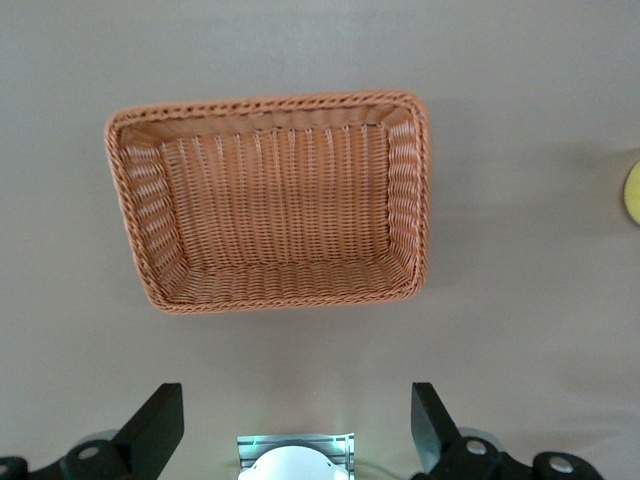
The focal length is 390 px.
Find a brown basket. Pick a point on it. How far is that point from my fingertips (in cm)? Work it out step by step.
Where the fingertips would meet: at (298, 390), depth ≈ 16.4 cm
Brown basket: at (265, 202), depth ≈ 49.1 cm
Forward = object depth - fingertip depth = 49.1 - 16.4 = 32.7 cm
Right of the fingertips ≈ -6.3 cm
Down from the fingertips ≈ -11.5 cm
Distance = √(forward² + right² + down²) = √(32.7² + (-6.3)² + (-11.5)²) = 35.2 cm
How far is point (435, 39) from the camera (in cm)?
43.1
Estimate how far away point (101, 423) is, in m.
0.61
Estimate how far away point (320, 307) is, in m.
0.55
